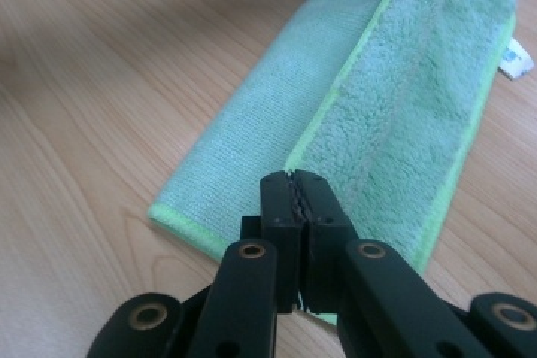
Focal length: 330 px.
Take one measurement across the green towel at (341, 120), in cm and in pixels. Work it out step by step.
Actual size ≈ 12.9 cm
Edges: (242, 84), (461, 165)
Size in the image = sqrt((461 - 242)^2 + (165 - 84)^2) = 233 px
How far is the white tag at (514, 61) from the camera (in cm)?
20.9
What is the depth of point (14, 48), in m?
0.218
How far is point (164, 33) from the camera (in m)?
0.222
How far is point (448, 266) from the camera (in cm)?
14.8
